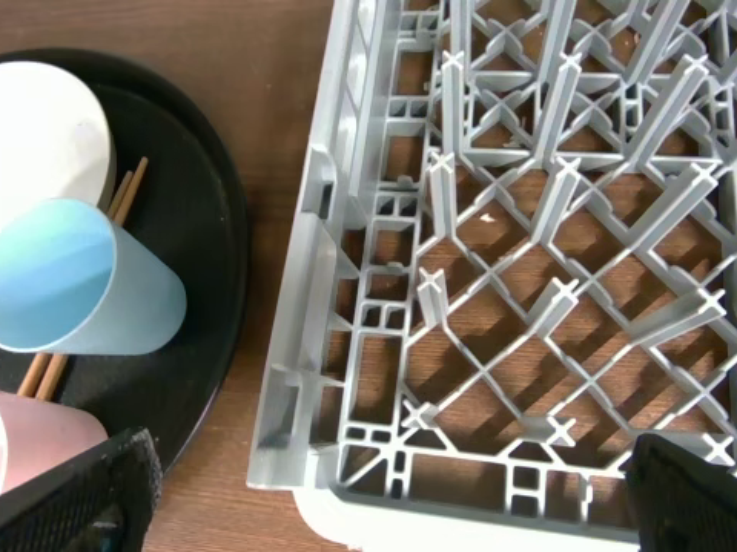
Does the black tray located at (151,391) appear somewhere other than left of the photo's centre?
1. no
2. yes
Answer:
1.
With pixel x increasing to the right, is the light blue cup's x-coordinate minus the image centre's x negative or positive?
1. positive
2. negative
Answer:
2.
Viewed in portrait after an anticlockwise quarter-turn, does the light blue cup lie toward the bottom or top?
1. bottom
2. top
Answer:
1.
